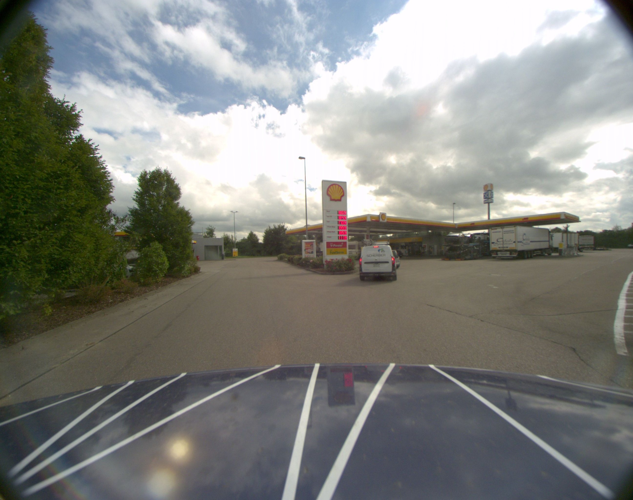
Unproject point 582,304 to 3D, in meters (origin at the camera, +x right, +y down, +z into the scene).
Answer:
(7.47, 1.48, 6.28)

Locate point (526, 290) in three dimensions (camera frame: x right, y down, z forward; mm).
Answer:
(7869, 1436, 8393)

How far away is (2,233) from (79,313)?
3.78 meters

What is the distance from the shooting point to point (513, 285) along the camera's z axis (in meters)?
9.62

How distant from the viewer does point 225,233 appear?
62942 millimetres

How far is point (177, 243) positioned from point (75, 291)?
755cm

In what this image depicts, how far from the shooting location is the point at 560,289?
847 cm

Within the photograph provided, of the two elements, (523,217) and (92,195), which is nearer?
(92,195)

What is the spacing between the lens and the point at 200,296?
8.51 meters

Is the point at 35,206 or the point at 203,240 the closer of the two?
the point at 35,206

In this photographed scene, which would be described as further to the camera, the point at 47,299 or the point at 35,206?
the point at 47,299

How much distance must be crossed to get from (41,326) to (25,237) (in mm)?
2277

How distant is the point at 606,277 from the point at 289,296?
1586cm

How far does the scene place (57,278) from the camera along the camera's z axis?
3766mm

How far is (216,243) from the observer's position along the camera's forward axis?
44810 millimetres

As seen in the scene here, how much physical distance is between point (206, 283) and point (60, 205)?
9.15 metres

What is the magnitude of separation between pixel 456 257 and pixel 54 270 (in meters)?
34.1

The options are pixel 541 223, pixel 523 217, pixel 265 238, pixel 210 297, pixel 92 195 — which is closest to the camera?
pixel 92 195

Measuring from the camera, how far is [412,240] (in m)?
45.3

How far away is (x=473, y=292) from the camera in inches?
326

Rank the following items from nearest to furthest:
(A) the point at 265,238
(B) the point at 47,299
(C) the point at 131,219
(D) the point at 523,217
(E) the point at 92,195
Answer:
(B) the point at 47,299 → (E) the point at 92,195 → (C) the point at 131,219 → (D) the point at 523,217 → (A) the point at 265,238

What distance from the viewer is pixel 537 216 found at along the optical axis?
30.2 meters

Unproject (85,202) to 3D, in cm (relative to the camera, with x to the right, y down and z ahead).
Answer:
(-451, -97, 432)
